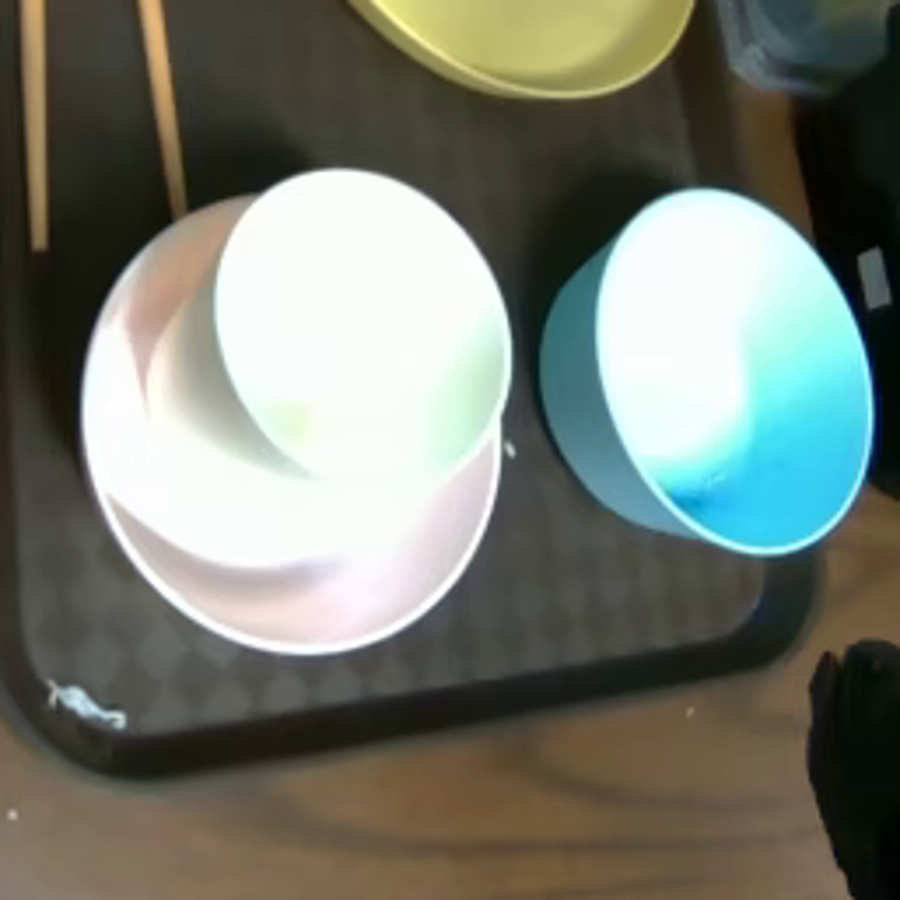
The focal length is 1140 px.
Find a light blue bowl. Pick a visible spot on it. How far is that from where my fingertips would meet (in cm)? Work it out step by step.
Where the fingertips would meet: at (278, 707), depth ≈ 9.5 cm
Light blue bowl: at (705, 369), depth ≈ 41.2 cm
Forward = object depth − fingertip depth = 41.2 − 9.5 = 31.7 cm
Right of the fingertips ≈ 15.2 cm
Down from the fingertips ≈ -1.0 cm
Straight-line distance = √(forward² + right² + down²) = √(31.7² + 15.2² + (-1.0)²) = 35.2 cm
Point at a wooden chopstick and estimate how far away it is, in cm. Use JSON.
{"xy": [159, 92], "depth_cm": 35.0}
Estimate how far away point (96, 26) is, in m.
0.348
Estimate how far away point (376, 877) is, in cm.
32.5
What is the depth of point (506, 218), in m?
0.400
